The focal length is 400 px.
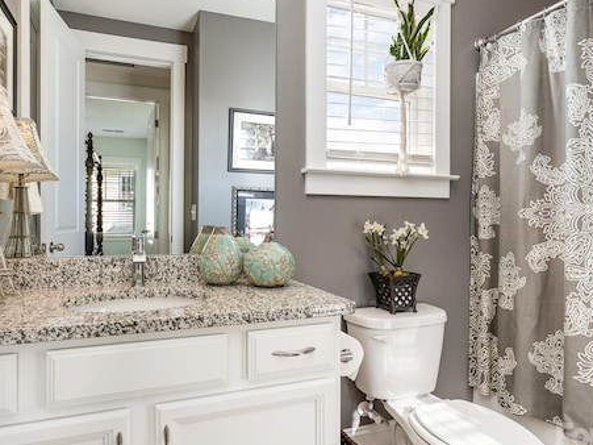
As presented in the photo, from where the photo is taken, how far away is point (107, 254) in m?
1.41

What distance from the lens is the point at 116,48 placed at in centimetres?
142

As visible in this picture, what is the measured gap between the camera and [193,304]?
113cm

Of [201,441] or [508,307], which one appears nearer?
[201,441]

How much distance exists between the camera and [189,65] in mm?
1525

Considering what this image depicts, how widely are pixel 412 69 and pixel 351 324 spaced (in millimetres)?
1096

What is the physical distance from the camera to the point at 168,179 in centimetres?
150

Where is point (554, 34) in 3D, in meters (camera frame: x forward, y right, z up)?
(1.74, 1.07, 0.78)

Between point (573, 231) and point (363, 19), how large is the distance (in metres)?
1.25

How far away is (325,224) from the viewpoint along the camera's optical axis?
176cm

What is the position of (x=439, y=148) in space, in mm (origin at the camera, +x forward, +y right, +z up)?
(1983, 690, 361)

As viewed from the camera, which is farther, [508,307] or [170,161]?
[508,307]

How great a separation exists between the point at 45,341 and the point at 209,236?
2.43ft

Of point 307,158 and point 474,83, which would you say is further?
point 474,83

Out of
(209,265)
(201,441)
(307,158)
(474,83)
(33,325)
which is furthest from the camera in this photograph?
(474,83)

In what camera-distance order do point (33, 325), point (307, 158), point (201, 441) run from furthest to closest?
point (307, 158)
point (201, 441)
point (33, 325)

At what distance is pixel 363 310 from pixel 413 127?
912 mm

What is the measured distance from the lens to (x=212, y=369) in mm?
1003

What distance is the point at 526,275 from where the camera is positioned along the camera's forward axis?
5.93 ft

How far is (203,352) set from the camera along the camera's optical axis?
99 cm

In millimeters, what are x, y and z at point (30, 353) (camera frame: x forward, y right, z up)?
(837, -581, -286)

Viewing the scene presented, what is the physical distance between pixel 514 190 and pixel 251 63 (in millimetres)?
1288

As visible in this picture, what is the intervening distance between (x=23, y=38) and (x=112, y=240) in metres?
0.76
